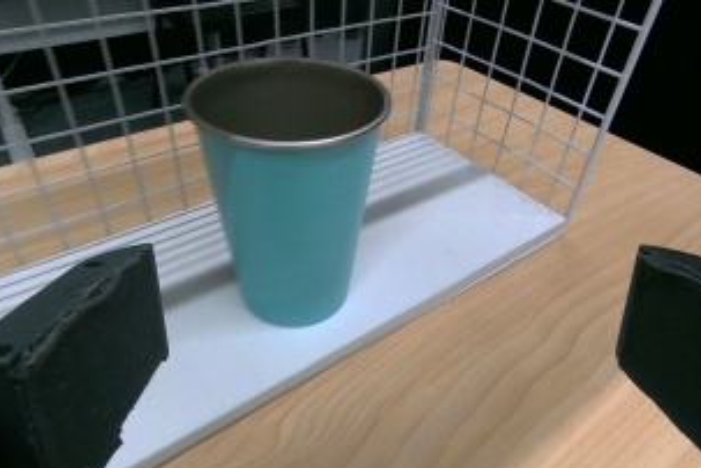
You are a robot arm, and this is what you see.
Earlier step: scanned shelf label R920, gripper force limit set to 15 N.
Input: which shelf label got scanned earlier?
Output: R920
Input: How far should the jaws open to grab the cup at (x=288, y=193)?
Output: 0.068m
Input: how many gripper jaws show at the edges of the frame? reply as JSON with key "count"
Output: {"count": 2}
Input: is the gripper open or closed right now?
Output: open, jaws wide apart
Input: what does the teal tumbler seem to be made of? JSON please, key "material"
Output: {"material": "metal"}
